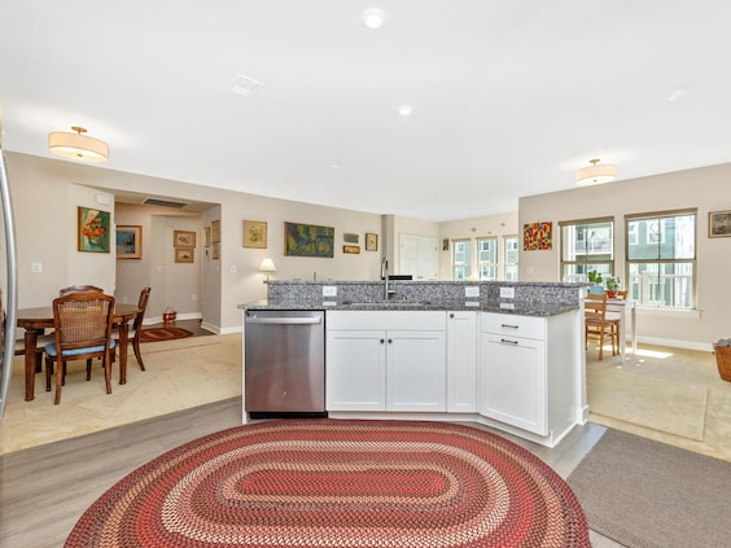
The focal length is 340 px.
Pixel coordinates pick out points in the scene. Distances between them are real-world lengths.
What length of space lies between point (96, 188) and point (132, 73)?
140 inches

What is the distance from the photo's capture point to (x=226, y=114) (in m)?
3.29

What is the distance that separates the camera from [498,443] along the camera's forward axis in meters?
2.12

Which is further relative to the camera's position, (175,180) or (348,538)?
(175,180)

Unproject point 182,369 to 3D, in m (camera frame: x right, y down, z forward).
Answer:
(-2.04, 1.08, 3.96)

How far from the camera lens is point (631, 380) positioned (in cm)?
336

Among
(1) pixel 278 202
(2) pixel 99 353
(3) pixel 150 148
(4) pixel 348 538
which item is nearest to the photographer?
(4) pixel 348 538

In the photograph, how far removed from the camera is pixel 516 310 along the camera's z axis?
2236 mm

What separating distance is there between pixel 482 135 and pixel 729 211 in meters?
3.87

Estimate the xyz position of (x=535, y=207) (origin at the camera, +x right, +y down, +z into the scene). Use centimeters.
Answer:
(340, -131, 653)

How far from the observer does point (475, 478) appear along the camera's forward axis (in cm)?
176

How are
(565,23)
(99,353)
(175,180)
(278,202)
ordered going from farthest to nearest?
(278,202)
(175,180)
(99,353)
(565,23)

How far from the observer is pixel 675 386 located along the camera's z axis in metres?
3.16

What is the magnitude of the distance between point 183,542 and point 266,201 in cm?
607

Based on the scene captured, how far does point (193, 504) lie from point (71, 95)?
334 cm

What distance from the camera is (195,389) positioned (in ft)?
10.9

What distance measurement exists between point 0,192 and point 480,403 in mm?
2638

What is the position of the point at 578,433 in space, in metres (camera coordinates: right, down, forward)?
(1.50, 1.12, 2.30)

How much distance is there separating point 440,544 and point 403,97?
301 centimetres

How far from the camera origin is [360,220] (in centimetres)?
852

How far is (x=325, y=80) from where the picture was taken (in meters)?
2.65

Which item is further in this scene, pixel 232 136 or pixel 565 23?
pixel 232 136

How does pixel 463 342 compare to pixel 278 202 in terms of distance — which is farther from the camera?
pixel 278 202
